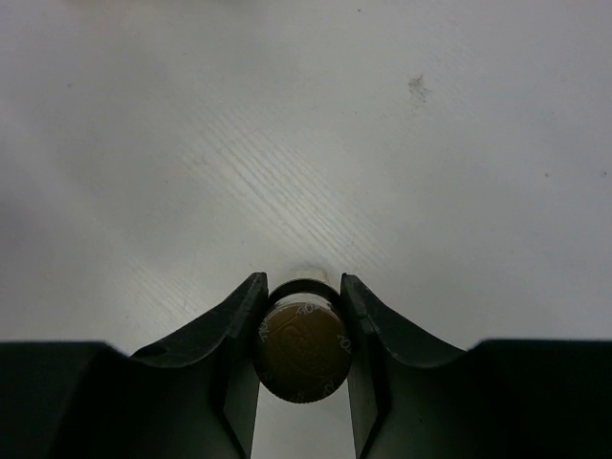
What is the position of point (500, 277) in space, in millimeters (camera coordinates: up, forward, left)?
(-33, 251, -133)

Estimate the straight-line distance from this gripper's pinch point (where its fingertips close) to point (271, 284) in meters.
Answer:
0.108

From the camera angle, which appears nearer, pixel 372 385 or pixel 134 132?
pixel 372 385

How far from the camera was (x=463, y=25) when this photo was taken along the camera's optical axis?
26.8 cm

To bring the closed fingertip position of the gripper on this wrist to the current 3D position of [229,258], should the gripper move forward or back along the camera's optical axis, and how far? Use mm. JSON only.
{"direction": "forward", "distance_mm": 107}

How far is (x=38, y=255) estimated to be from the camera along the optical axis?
0.258m

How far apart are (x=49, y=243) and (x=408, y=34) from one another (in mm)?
293

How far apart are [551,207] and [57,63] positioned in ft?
1.196

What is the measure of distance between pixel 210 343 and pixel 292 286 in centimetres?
6.2

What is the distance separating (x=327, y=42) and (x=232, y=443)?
26.1 centimetres

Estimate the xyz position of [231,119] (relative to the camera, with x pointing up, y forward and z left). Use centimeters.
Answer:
(7.7, 26.5, 5.0)

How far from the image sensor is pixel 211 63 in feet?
0.884

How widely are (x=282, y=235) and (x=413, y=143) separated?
0.111 metres

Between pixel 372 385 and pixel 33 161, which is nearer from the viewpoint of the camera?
pixel 372 385

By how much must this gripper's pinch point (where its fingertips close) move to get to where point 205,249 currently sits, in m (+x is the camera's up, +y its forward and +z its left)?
(0.006, 0.108, 0.066)

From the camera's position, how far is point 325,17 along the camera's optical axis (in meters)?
0.271

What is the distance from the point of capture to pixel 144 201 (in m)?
0.261

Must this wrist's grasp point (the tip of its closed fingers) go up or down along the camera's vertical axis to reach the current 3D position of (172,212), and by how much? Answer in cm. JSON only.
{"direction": "up", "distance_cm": 3.1}

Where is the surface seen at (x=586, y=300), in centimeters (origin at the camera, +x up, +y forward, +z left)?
(-4.9, 24.8, -19.0)

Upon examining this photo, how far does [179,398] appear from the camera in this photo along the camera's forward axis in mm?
54

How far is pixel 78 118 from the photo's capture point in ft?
0.877

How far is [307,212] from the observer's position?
258 mm

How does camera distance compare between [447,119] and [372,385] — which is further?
[447,119]

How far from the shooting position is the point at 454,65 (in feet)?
0.871
